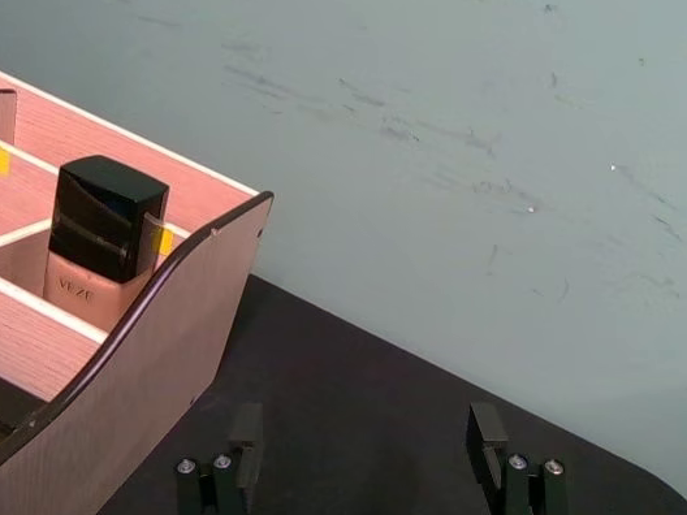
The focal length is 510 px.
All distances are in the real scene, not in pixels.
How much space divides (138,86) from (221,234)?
0.29 meters

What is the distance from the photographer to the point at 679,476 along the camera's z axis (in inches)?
16.83

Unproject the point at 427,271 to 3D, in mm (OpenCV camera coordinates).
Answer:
(71, 11, 433)

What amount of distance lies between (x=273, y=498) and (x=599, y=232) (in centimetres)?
29.3

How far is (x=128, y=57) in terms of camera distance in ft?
1.47

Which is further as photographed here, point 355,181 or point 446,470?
point 355,181

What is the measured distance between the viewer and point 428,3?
362 millimetres

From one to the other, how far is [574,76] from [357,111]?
158 mm

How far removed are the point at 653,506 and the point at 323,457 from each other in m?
0.26

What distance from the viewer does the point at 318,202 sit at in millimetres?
441

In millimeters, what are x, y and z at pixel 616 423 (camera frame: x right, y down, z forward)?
(229, 139, 428)

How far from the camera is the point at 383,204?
0.42 m

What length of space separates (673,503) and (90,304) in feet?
1.42

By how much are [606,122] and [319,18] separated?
223mm

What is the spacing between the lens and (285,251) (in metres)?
0.47

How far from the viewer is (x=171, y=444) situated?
0.28m

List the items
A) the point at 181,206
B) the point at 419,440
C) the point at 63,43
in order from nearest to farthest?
the point at 181,206 < the point at 419,440 < the point at 63,43

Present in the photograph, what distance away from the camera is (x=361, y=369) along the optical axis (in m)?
0.40

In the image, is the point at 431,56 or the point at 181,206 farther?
the point at 431,56

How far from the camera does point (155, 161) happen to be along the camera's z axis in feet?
0.93

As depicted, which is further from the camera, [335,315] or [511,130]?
[335,315]

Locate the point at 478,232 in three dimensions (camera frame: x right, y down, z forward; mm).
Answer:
(107, -20, 408)

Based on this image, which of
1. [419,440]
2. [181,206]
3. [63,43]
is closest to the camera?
[181,206]
